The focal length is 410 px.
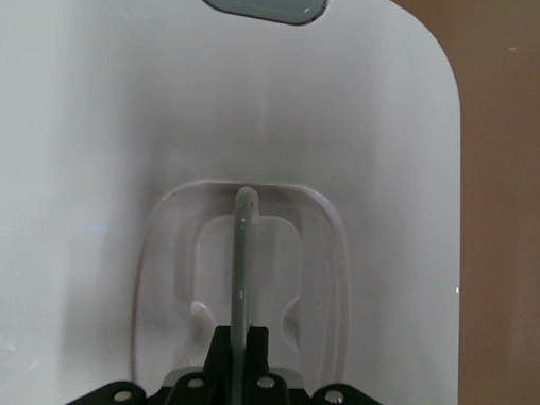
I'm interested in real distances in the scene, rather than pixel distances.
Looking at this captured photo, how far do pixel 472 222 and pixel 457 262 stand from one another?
220 millimetres

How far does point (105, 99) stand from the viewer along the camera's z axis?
0.592ft

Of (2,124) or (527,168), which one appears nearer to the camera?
(2,124)

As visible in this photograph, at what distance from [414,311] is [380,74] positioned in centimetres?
11.9

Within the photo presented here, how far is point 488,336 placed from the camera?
409 millimetres

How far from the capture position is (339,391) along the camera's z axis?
0.111 m

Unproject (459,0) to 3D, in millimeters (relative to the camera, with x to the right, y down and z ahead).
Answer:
(187, -199, 402)

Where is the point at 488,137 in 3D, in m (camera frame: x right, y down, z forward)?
(0.217, -0.065, 0.409)

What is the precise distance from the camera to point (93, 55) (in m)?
0.176

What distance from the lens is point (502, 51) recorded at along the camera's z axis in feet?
1.366

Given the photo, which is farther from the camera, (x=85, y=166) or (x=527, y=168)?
(x=527, y=168)

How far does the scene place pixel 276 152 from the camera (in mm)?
203

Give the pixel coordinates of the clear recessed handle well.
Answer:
(241,277)

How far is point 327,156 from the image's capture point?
0.206 meters

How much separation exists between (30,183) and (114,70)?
0.060m

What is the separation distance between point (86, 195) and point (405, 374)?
174 millimetres

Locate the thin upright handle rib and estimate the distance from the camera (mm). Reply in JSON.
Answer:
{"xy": [241, 255], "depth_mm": 171}

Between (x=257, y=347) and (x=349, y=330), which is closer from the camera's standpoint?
(x=257, y=347)

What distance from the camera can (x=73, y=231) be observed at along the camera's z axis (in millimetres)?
176
